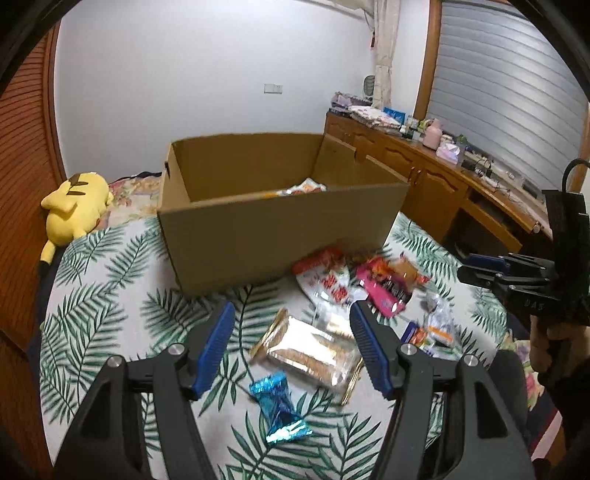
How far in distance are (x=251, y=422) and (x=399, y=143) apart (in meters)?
1.710

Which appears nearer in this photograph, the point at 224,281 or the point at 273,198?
the point at 273,198

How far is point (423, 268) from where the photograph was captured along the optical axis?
13.13 inches

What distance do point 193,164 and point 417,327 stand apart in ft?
1.388

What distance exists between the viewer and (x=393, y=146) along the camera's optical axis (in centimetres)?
143.1

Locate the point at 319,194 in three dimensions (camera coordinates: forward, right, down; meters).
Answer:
(0.216, 0.026, -0.050)

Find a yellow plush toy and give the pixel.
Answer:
(74, 207)

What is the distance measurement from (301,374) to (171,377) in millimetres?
165

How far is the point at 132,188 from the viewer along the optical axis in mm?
903

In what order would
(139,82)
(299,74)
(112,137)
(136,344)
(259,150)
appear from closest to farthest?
(136,344) → (259,150) → (139,82) → (112,137) → (299,74)

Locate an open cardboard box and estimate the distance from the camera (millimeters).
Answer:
(280, 229), 227 millimeters

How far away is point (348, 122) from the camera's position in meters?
1.780

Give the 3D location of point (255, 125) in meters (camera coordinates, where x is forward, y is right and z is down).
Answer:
(1.829, -0.341, -1.080)

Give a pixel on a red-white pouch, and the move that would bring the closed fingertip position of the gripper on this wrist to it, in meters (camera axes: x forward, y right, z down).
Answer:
[325, 281], offset (0.142, 0.039, 0.009)

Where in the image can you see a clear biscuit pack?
[313, 355]

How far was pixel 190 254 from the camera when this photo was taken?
0.199 m

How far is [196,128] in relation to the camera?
1.595m

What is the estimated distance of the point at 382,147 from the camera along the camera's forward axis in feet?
5.009

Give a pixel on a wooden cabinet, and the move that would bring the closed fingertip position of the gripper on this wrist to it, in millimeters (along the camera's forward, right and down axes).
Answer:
(424, 177), offset (1136, 863, -480)

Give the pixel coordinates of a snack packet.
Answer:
(304, 189)

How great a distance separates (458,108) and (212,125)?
2042mm

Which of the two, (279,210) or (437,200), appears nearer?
(279,210)

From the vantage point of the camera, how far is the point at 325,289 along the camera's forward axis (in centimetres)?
26.8
